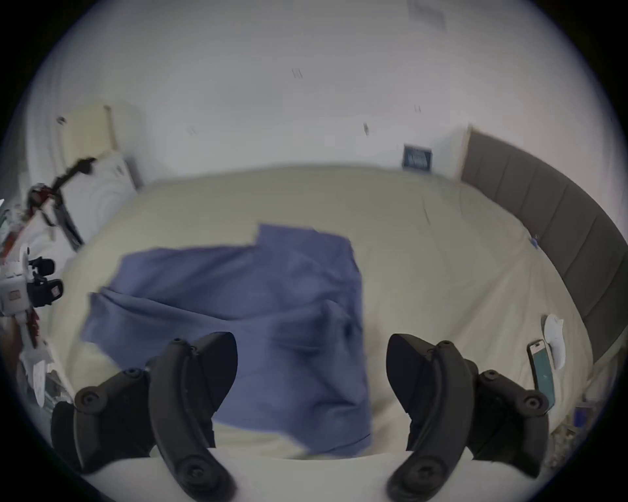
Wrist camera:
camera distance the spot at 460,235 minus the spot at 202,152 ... -465 mm.
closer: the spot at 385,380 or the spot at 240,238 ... The spot at 385,380.
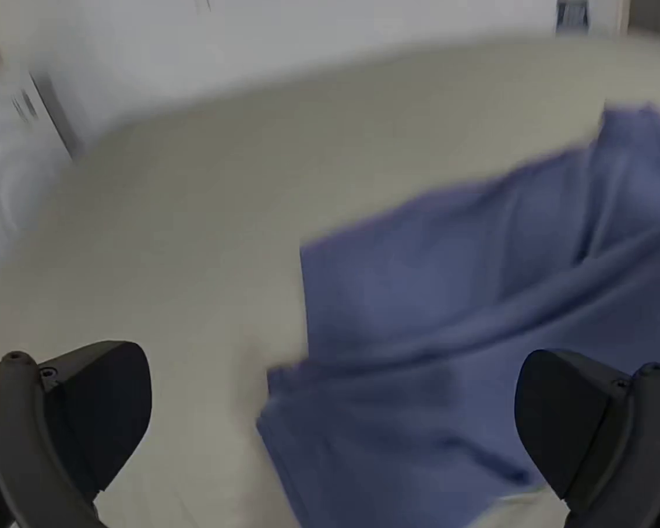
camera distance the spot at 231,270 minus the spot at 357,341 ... 80 mm.
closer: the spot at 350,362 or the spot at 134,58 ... The spot at 350,362.
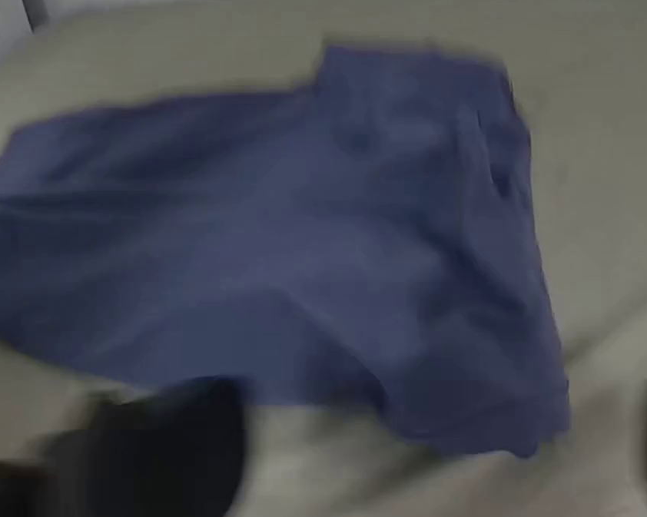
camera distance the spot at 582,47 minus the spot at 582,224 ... 176 mm.
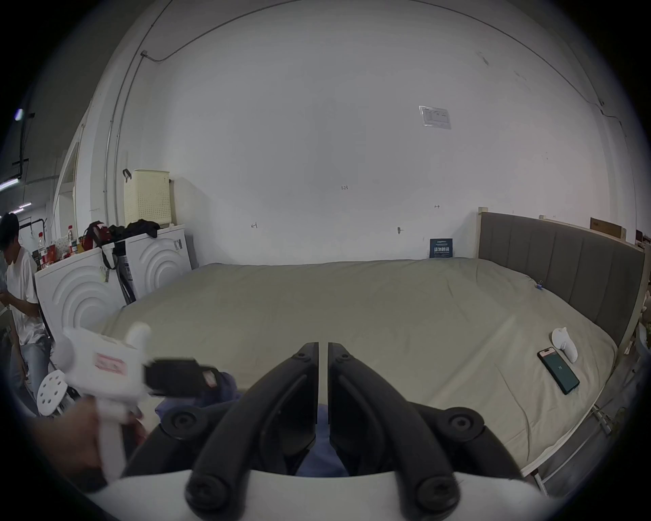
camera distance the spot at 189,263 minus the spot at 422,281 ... 498 mm.
